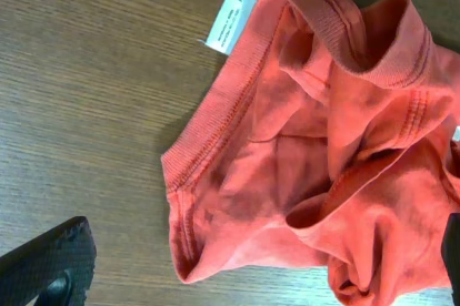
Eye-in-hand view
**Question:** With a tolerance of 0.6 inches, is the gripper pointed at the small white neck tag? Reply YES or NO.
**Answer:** NO

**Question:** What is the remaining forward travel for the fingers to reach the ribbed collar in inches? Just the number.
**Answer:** 3.6

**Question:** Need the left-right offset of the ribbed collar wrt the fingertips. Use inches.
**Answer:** 1.6 to the right

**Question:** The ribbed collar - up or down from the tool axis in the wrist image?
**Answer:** up

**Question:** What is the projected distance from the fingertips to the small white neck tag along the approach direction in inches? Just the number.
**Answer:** 4.8

